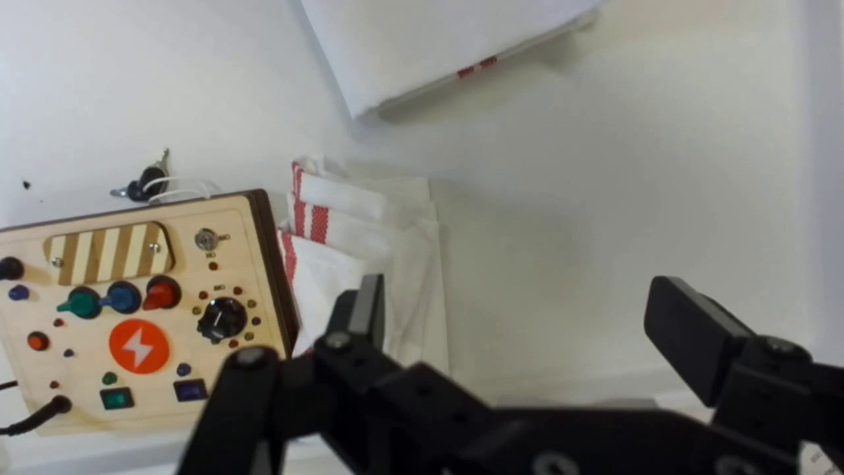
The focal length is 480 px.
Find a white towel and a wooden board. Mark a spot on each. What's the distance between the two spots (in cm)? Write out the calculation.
White towel: pixel (403, 45), depth ~ 27.3 cm
Wooden board: pixel (235, 215), depth ~ 29.6 cm
Difference across the image ~ 14.0 cm
Depth difference = 29.6 - 27.3 = 2.3 cm
Distance = sqrt(difference across the image**2 + depth difference**2) = sqrt(14.0**2 + 2.3**2) = 14.2 cm
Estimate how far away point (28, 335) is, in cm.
32.3
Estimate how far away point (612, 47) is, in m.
0.284
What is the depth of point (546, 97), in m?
0.293
